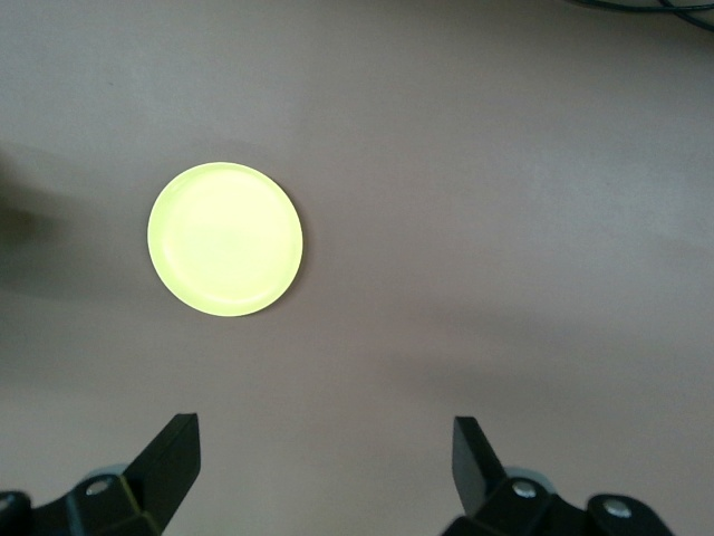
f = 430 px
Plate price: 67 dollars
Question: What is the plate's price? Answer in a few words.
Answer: 67 dollars

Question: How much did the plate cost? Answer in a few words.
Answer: Can't tell from the photo

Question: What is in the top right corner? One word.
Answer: Cable

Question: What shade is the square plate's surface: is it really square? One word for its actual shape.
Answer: Round

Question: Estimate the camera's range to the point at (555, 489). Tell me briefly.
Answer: Approximately 22.6 inches.

